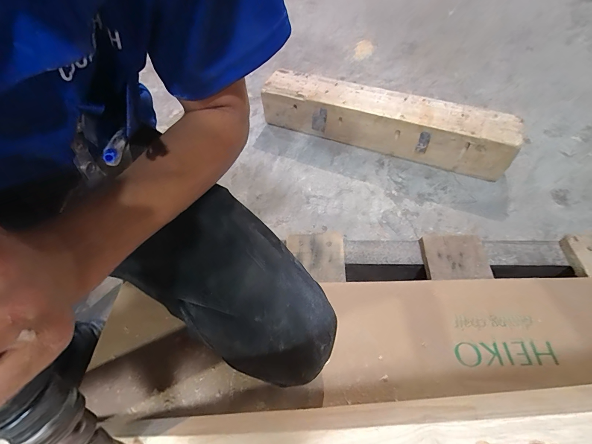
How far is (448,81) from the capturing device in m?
0.954

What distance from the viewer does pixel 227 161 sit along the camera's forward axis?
301mm

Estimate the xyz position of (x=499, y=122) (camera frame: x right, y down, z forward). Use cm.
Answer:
(44.1, -21.6, 65.1)

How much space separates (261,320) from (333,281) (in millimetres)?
193

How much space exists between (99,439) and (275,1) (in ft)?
1.141

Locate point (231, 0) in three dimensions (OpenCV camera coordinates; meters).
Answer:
(-0.049, -0.167, 0.226)

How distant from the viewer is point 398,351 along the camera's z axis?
0.379 m

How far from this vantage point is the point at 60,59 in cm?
16.4

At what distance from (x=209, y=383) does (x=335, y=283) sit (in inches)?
8.30

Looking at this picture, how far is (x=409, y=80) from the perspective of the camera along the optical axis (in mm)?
1007

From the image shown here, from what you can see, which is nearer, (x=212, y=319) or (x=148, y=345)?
(x=212, y=319)

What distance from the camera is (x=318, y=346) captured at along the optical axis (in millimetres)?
285

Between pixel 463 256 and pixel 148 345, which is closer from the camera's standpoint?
pixel 148 345

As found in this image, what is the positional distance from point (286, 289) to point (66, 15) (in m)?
0.249

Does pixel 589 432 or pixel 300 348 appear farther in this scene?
pixel 300 348

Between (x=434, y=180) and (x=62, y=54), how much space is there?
0.691 metres

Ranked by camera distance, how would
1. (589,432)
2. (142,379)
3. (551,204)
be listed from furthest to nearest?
(551,204)
(142,379)
(589,432)

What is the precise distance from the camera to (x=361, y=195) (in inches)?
27.04

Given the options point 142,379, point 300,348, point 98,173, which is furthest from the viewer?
point 142,379

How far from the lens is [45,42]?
0.157 metres

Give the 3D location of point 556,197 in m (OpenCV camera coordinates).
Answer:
(0.558, -0.053, 0.645)

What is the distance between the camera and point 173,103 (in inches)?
19.07

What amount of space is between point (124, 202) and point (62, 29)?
0.345 ft
